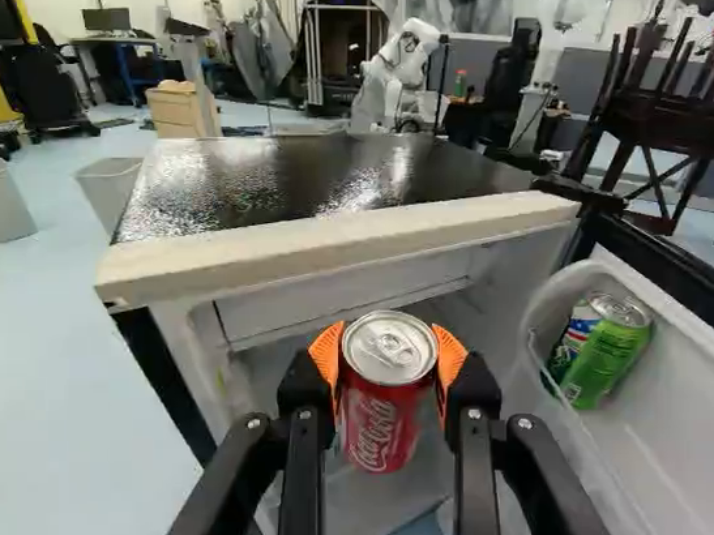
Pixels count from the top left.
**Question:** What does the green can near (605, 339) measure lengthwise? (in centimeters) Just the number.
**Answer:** 11.0

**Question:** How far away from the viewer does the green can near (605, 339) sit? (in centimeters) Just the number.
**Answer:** 27.6

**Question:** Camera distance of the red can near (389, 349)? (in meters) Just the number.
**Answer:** 0.174

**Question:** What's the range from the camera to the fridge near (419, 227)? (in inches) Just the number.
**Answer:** 10.4

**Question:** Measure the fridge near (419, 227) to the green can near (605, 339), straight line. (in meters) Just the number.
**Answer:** 0.192

